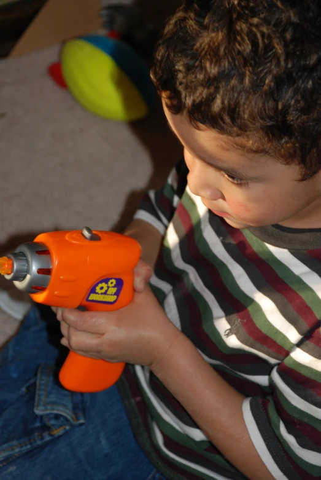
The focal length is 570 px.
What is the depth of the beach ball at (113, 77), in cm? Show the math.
Endpoints: (63, 78), (150, 79)
Real span ≈ 23.9 cm
Span in pixels = √((150 - 63)² + (79 - 78)²) = 87 px
Distance from the camera = focal length · real span / span in pixels = 570 · 23.9 / 87 = 156.6 cm
